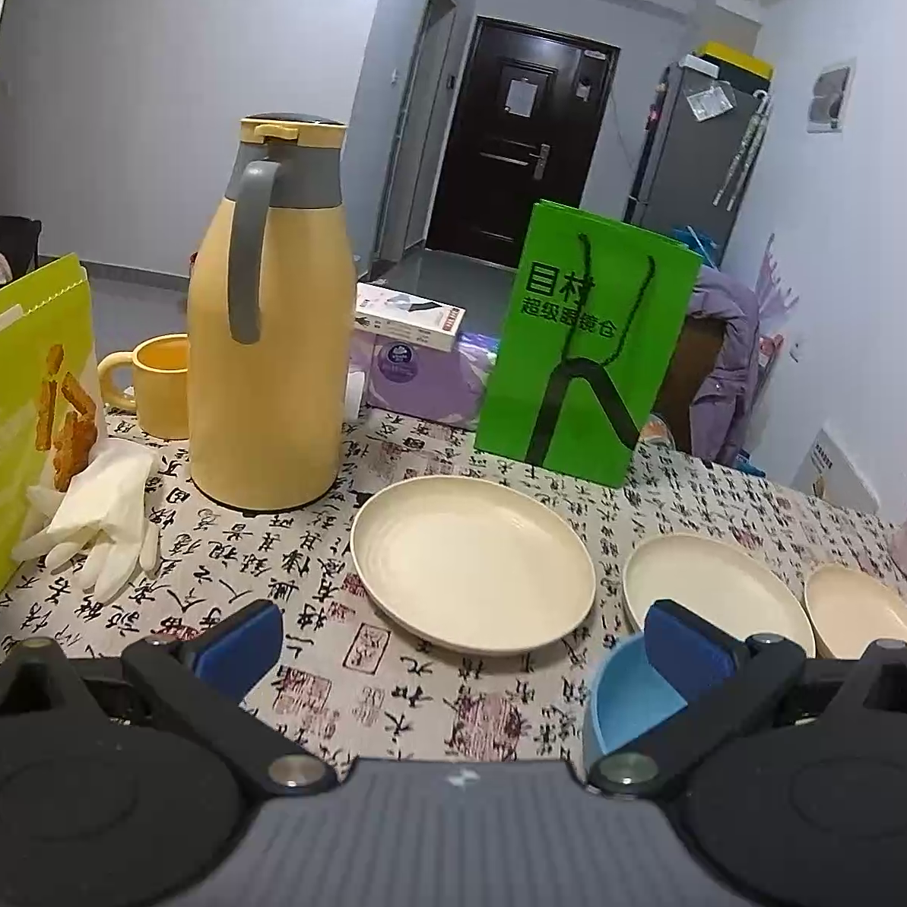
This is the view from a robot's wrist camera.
Q: To reach the white box near (406, 317), does the green paper bag near (600, 293) need to go left or right, judging by the image? Answer in JSON.
A: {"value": "left"}
Q: In camera depth, does carrying the white box near (406, 317) to the yellow thermos jug take it farther from the lens or closer to the lens? Answer in JSON.
A: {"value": "closer"}
Q: Which way along the image's horizontal axis does the green paper bag near (600, 293) need to go to meet the yellow mug? Reply with left or right. Answer in JSON.
A: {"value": "left"}
Q: Hey, quick question: would the green paper bag near (600, 293) be too wide for the gripper if the fingers open to 40 centimeters? Answer in JSON.
A: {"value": false}
Q: With the green paper bag near (600, 293) as the goal, is the required motion of the yellow thermos jug to the left or to the right in the image? Answer in JSON.
A: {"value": "right"}
